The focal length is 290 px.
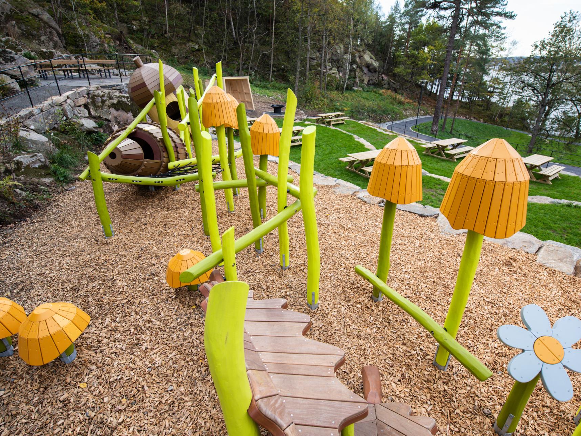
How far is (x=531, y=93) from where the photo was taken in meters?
22.2

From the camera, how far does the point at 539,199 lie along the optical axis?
7.29m

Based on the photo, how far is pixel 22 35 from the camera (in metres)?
13.5

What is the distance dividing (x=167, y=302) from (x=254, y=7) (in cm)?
2592

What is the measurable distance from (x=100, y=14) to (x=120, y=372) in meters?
26.3

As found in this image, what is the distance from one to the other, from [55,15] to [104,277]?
2096 cm

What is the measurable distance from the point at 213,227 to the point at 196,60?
80.7 feet

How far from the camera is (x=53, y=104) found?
23.4 feet

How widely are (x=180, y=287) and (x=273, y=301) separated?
1407mm

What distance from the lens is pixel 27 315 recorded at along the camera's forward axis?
10.3 feet

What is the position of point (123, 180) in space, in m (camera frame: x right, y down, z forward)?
(-2.63, -0.60, 4.48)

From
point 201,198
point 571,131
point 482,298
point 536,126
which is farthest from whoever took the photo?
point 571,131

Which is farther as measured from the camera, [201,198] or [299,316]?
[201,198]

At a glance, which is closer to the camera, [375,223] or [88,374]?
[88,374]

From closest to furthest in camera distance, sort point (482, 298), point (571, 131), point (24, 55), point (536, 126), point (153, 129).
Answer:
point (482, 298)
point (153, 129)
point (24, 55)
point (536, 126)
point (571, 131)

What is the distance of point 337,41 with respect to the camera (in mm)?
24223

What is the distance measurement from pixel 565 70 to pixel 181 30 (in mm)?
25427

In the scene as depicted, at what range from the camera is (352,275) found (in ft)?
12.5

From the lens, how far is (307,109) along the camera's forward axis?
1905cm

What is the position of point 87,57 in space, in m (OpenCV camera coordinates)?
(-10.86, -8.59, 15.14)

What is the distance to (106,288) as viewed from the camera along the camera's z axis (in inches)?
137

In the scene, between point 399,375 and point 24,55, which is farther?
point 24,55

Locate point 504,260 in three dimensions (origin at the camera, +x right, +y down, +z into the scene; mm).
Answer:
(3179, 637, 4287)
